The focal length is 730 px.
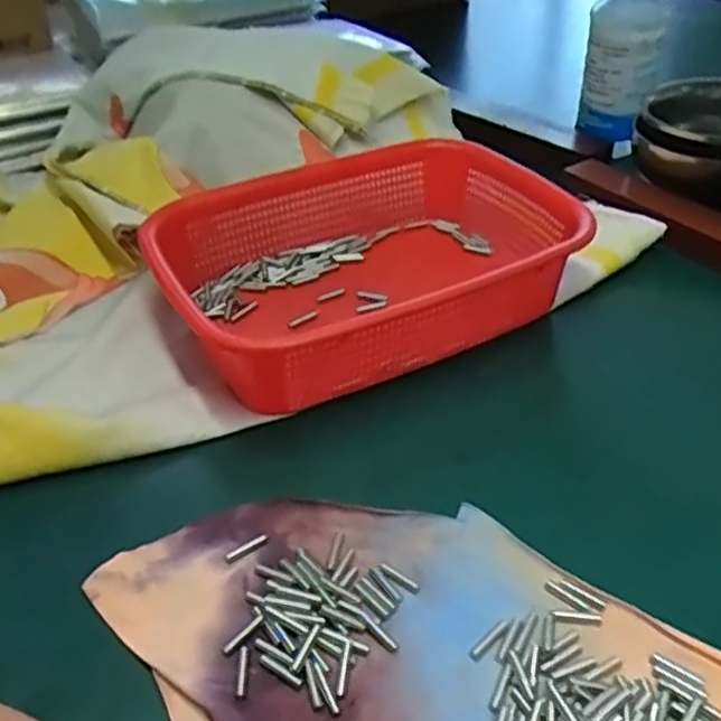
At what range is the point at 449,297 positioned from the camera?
0.441 meters

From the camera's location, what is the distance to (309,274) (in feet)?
1.873

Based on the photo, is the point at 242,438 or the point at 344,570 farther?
the point at 242,438

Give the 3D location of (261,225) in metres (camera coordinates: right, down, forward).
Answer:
(-0.077, -0.105, 0.569)

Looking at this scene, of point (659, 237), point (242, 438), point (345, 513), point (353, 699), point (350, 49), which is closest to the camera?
point (353, 699)

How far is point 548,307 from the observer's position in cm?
52.8

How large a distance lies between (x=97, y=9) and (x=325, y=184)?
302 millimetres

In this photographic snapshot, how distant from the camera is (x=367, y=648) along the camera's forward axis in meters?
0.338

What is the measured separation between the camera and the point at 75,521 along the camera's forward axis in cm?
40.8

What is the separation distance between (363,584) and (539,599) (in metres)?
0.086

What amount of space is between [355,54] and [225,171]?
237 mm

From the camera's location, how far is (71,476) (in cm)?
44.0

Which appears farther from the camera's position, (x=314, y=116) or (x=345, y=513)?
(x=314, y=116)

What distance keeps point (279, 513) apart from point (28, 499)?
15.0 cm

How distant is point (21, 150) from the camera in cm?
82.3

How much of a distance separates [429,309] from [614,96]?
0.376 m

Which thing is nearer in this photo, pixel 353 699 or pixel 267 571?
pixel 353 699

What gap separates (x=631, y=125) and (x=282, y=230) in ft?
1.095

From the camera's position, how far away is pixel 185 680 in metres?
0.322

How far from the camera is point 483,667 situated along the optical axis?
1.076 feet

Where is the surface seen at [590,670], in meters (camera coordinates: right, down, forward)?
(0.102, 0.137, 0.323)

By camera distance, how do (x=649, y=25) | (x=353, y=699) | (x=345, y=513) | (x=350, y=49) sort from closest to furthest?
(x=353, y=699)
(x=345, y=513)
(x=649, y=25)
(x=350, y=49)

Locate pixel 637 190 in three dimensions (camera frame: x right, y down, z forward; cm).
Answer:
(26.0, -15.9, 68.4)
